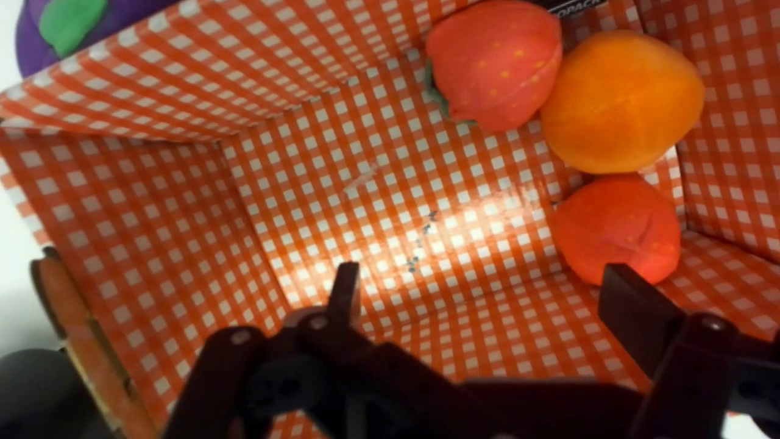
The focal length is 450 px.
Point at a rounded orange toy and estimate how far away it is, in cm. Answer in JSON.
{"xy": [621, 101], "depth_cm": 16.7}
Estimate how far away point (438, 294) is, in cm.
25.7
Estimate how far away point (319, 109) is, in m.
0.235
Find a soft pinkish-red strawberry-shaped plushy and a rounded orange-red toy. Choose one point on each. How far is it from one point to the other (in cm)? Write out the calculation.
Soft pinkish-red strawberry-shaped plushy: at (493, 67), depth ~ 17.4 cm
Rounded orange-red toy: at (615, 226), depth ~ 20.3 cm
Offset across the image ~ 8.8 cm
Depth offset = 20.3 - 17.4 = 2.9 cm
Distance = sqrt(offset across the image**2 + depth offset**2) = sqrt(8.8**2 + 2.9**2) = 9.3 cm
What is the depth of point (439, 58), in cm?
18.8
